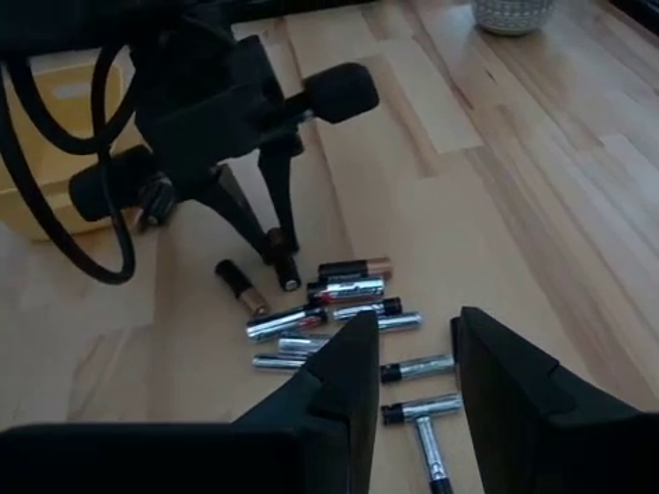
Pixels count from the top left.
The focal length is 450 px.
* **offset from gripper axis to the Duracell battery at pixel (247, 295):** 88mm to the left, then 73mm down
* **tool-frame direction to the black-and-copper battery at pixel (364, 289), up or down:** down
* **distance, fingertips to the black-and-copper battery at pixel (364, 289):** 177mm
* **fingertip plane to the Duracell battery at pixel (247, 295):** 166mm
